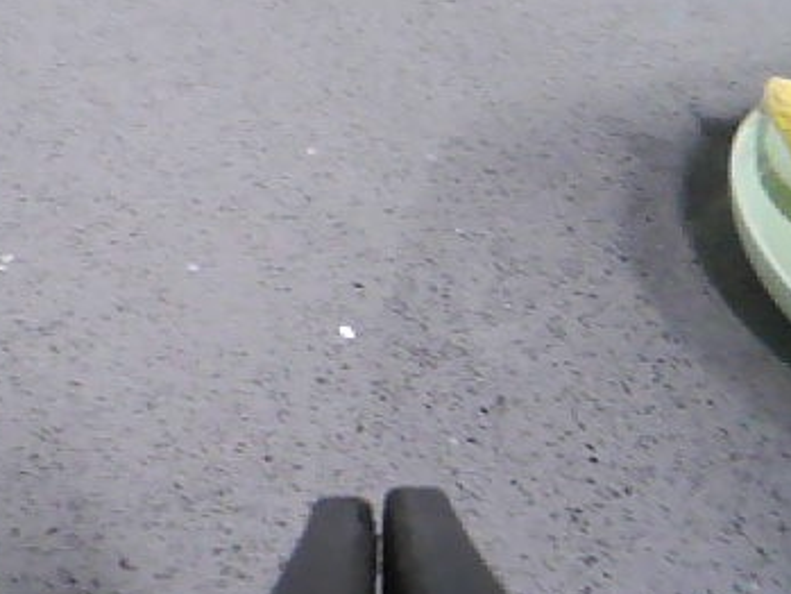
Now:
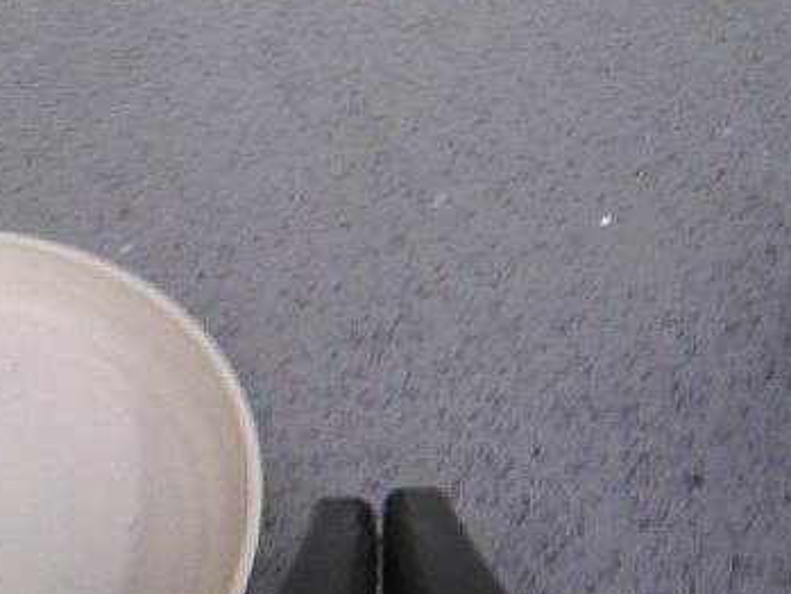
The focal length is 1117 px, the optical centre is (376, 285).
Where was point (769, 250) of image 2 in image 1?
[357, 283]
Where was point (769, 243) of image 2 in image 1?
[357, 275]
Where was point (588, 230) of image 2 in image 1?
[175, 280]
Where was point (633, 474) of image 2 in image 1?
[227, 570]
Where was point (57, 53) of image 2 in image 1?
out of view
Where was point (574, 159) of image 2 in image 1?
[157, 196]
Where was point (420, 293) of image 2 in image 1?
out of view
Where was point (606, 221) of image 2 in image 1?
[193, 267]
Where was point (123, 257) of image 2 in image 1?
out of view
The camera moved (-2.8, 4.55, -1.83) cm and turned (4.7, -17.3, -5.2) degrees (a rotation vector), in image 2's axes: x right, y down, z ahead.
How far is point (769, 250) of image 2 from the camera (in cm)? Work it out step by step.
In image 1: (357, 283)
Lens distortion: small
With the camera's turn undone = (357, 283) rotated by (-4.7, 17.3, 5.2) degrees = (699, 391)
Disparity in y = 391 − 250 = 141 px
Pixels from centre = 391 − 285 = 106 px
Depth = (focal length × move down − pixels from centre × move ahead) / disparity = (1117 × 4.55 − 106 × (-1.83)) / 141 = (5082.35 − (-193.98)) / 141 = 5276.33 / 141 = 37.4 cm
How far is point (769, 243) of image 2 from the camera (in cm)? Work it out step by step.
In image 1: (357, 275)
Lens distortion: small
With the camera's turn undone = (357, 275) rotated by (-4.7, 17.3, 5.2) degrees = (700, 383)
Disparity in y = 383 − 243 = 140 px
Pixels from centre = 383 − 285 = 98 px
Depth = (focal length × move down − pixels from centre × move ahead) / disparity = (1117 × 4.55 − 98 × (-1.83)) / 140 = (5082.35 − (-179.34)) / 140 = 5261.69 / 140 = 37.6 cm
